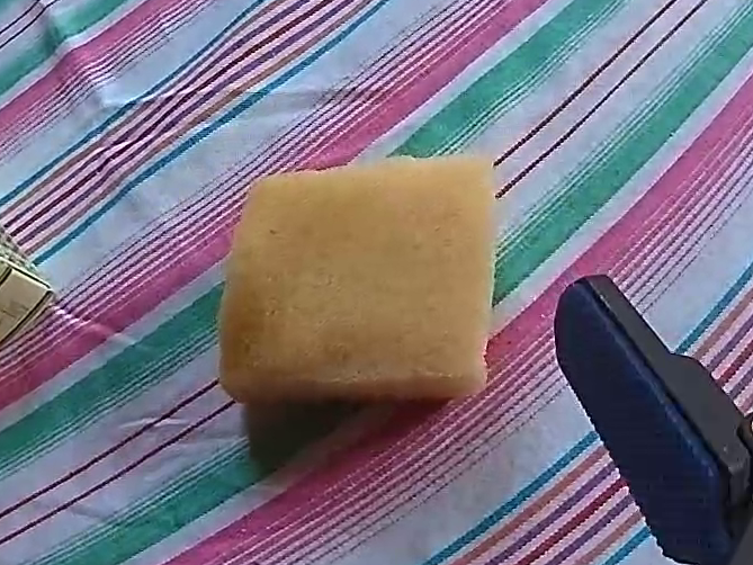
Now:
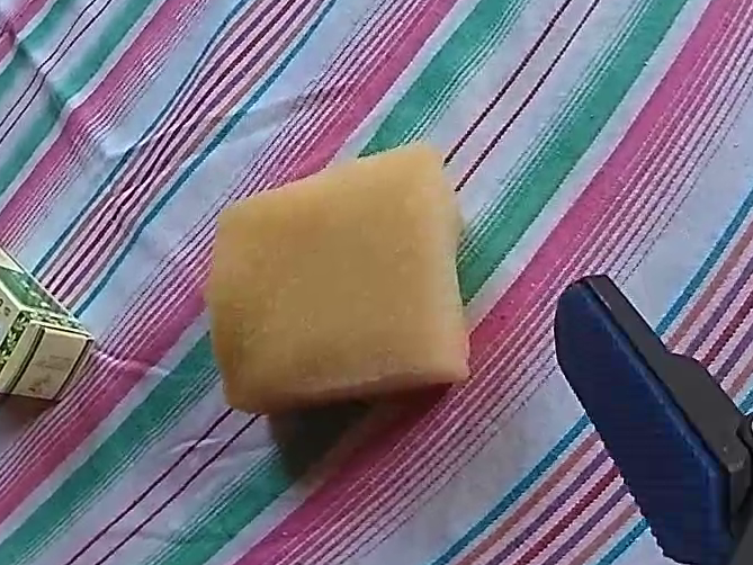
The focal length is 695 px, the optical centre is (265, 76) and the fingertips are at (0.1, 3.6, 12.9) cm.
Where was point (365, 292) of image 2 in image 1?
[407, 287]
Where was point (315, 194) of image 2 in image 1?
[359, 182]
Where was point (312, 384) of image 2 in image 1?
[332, 372]
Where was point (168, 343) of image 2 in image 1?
[140, 311]
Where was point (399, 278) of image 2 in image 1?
[444, 279]
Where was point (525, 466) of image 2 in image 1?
[510, 489]
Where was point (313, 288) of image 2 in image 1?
[349, 274]
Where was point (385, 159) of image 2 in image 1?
[432, 163]
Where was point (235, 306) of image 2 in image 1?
[255, 280]
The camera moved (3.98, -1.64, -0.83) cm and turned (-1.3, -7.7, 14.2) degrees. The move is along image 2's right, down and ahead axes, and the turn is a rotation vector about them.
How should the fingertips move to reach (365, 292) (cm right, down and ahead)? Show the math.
Same point in image 1: (407, 287)
Lens distortion: small
With the camera's turn undone = (407, 287) rotated by (1.3, 7.7, -14.2) degrees = (554, 224)
Shift in x = 554 - 365 = 189 px
Pixels from centre = 554 - 265 = 289 px
Depth = (focal length * move right - pixels from centre * move ahead) / shift = (695 * 3.98 - 289 * (-0.83)) / 189 = (2766.1 - (-239.87)) / 189 = 3005.97 / 189 = 15.9 cm
Right of the camera ≈ 2.4 cm
Down from the camera ≈ 5.2 cm
Offset = (right, down, depth) - fingertips = (2.4, 5.2, 15.9) - (0.1, 3.6, 12.9) = (2.3, 1.6, 3.0) cm
Between the fingers? no
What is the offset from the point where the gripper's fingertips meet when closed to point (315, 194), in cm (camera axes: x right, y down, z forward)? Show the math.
Same point in image 1: (359, 182)
Lens distortion: small
With the camera's turn undone = (359, 182) rotated by (1.3, 7.7, -14.2) degrees = (477, 130)
Shift in x = 477 - 315 = 162 px
Pixels from centre = 477 - 265 = 212 px
Depth = (focal length * move right - pixels from centre * move ahead) / shift = (695 * 3.98 - 212 * (-0.83)) / 162 = (2766.1 - (-175.96)) / 162 = 2942.06 / 162 = 18.2 cm
Right of the camera = (x - centre x) * depth / focal length = (315 - 265) * 18.2 / 695 = 1.3 cm
Down from the camera = (y - centre y) * depth / focal length = (194 - 76) * 18.2 / 695 = 3.1 cm
Offset = (right, down, depth) - fingertips = (1.3, 3.1, 18.2) - (0.1, 3.6, 12.9) = (1.2, -0.5, 5.3) cm
Between the fingers? no
